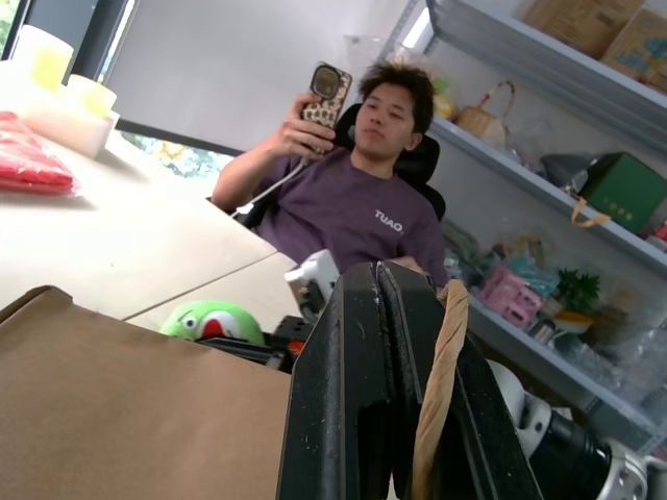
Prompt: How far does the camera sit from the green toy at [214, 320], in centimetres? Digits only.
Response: 32.5

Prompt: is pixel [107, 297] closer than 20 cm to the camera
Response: No.

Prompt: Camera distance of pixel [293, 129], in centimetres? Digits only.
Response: 77.2

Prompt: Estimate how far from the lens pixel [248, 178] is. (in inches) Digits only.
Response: 36.4

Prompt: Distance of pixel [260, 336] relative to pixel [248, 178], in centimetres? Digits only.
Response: 64.1

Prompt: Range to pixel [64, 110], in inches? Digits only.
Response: 21.6

